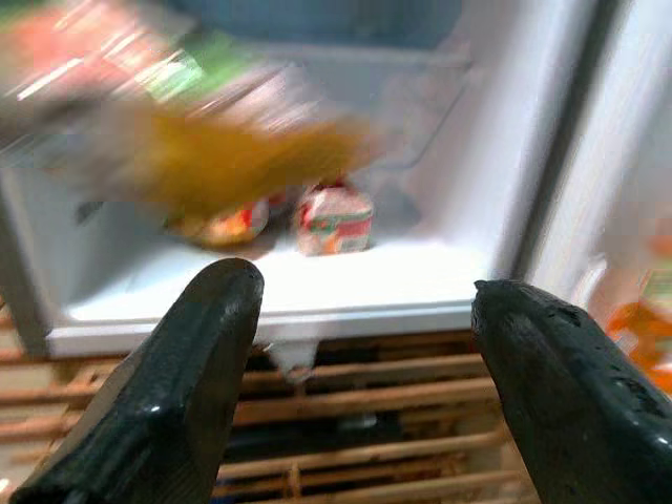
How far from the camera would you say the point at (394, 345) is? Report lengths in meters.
0.399 m.

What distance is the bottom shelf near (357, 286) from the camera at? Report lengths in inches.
15.6 in.

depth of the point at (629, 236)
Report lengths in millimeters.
225 mm.

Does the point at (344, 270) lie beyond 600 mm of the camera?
No.

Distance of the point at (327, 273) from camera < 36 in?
Yes.

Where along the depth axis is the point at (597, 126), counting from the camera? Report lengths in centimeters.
24.3 cm.

